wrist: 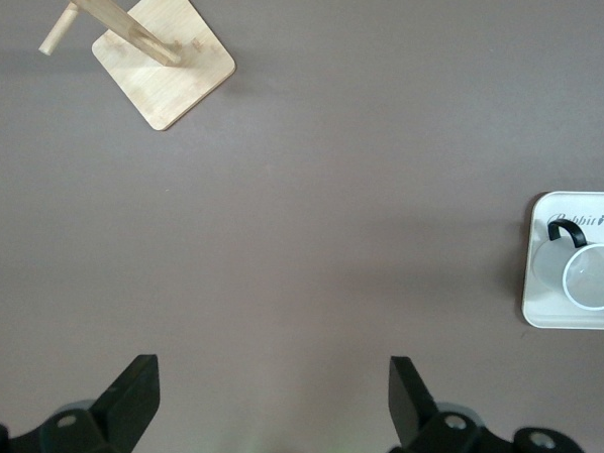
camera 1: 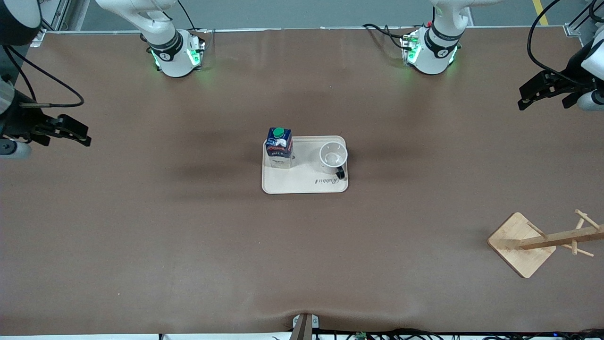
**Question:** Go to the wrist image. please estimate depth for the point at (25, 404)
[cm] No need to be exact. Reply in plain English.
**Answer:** Around 68 cm.

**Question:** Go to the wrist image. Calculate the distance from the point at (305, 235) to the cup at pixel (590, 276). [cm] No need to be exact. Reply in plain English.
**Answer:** roughly 44 cm

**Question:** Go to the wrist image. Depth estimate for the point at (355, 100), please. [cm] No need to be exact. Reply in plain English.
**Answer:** I'd say 59 cm.

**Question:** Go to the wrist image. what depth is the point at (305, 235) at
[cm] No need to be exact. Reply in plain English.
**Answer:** Depth: 63 cm.

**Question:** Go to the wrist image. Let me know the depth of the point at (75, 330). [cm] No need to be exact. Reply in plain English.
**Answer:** About 66 cm from the camera.

